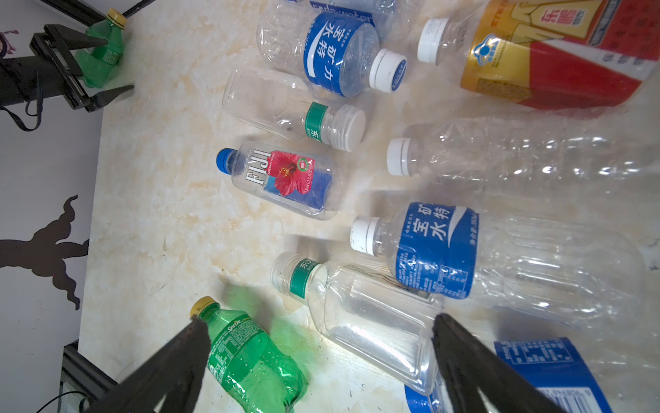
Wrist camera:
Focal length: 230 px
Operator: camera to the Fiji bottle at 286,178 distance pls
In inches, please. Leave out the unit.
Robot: 9.1
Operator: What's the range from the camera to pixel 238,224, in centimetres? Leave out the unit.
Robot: 32.1
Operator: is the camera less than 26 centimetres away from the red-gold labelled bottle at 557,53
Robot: Yes
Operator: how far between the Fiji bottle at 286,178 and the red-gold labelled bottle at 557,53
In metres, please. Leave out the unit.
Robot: 0.210
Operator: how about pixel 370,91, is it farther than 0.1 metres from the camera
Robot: Yes
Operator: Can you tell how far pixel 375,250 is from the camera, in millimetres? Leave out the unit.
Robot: 194
